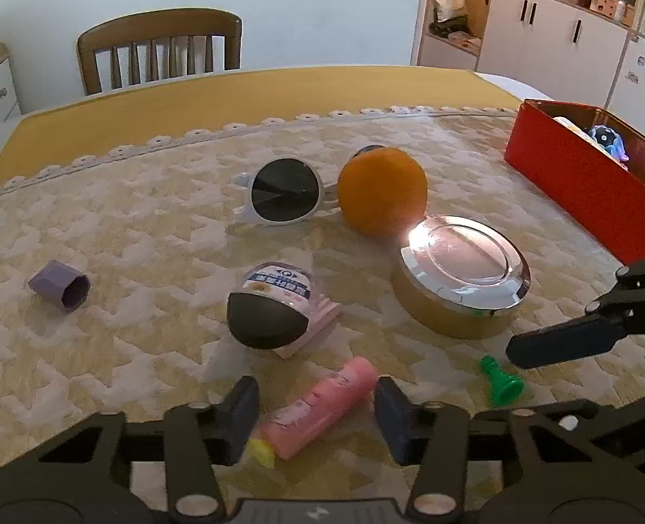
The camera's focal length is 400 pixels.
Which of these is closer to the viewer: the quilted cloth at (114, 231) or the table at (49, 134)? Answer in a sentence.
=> It's the quilted cloth.
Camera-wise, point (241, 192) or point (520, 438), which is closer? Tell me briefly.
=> Point (520, 438), I think.
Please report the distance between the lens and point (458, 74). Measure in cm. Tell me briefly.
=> 56.7 cm.
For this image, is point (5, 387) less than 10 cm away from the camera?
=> no
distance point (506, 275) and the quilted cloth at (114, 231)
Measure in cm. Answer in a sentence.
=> I get 23.2 cm.
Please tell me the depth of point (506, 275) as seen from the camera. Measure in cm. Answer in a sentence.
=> Its depth is about 19.6 cm.
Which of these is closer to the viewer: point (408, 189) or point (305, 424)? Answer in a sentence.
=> Point (305, 424) is closest.
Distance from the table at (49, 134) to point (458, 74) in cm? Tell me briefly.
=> Looks like 56.9 cm.
